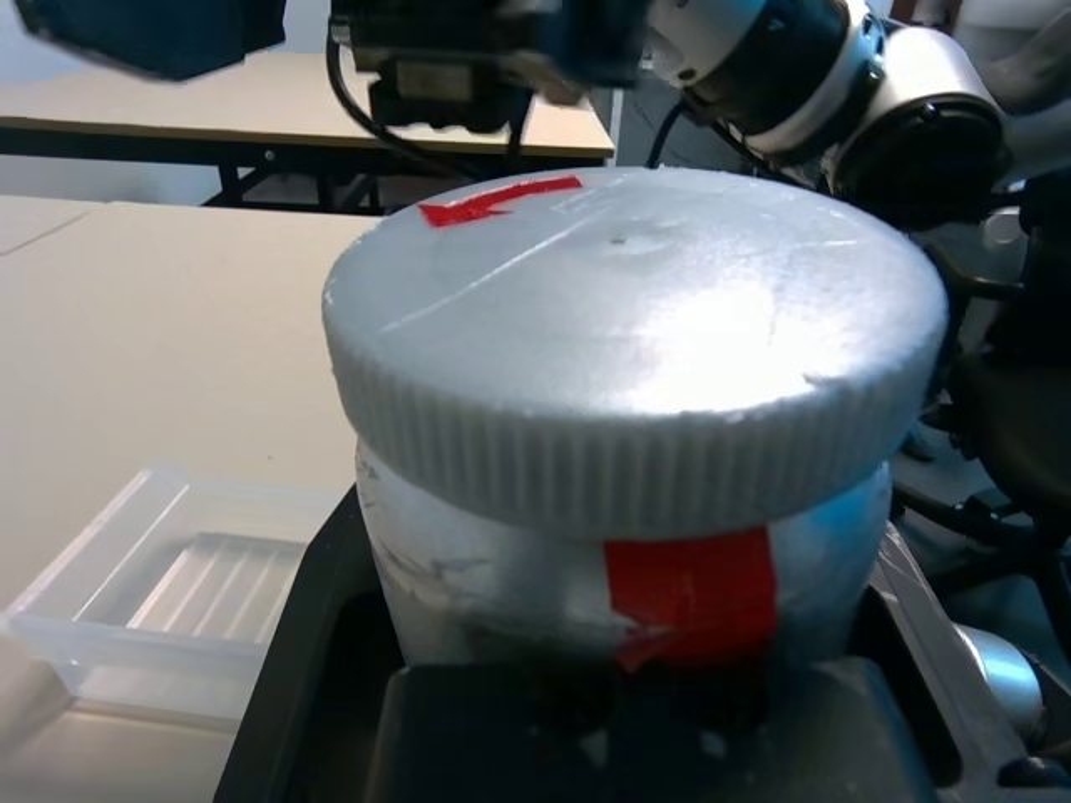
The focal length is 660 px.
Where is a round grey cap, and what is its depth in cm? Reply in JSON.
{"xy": [638, 352], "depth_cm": 5.5}
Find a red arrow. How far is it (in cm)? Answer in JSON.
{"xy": [477, 208], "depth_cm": 8.2}
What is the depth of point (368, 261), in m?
0.071
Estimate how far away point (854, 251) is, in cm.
6.9
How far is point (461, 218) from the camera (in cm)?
8.0
